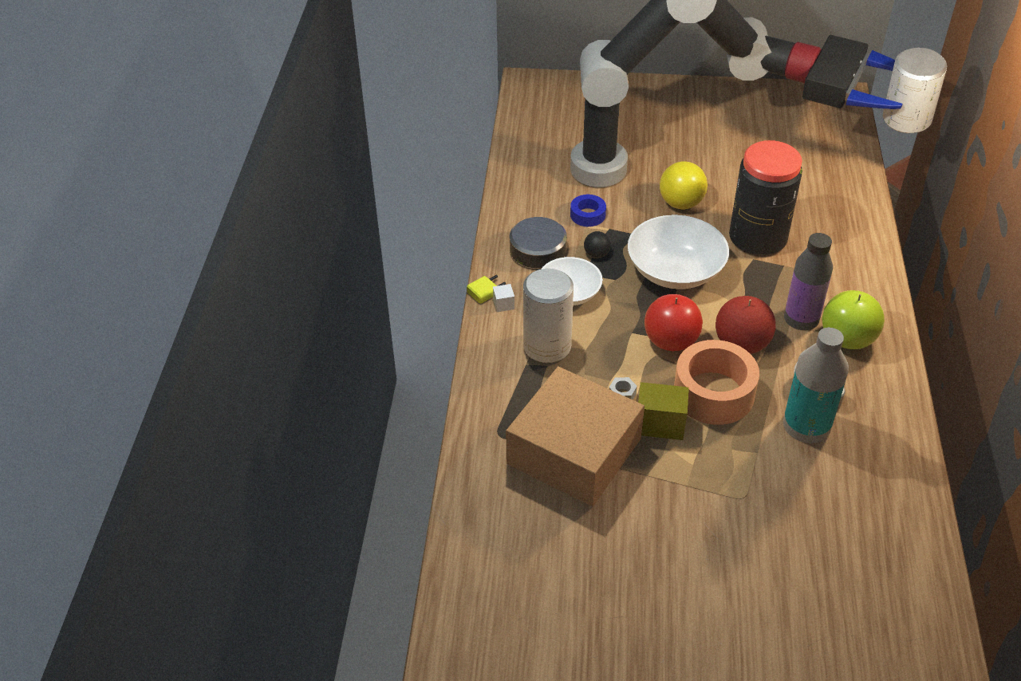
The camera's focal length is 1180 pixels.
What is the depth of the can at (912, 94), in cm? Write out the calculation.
Actual size ≈ 12.6 cm
Endpoints: (903, 132), (924, 48)
Size in the image = √((924 - 903)² + (132 - 48)²) = 87 px
Distance = focal length × actual size / size in the image = 1180 × 12.6 / 87 = 170.9 cm
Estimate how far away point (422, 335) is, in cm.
287.7
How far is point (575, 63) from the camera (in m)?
2.085
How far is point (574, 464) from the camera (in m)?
1.409
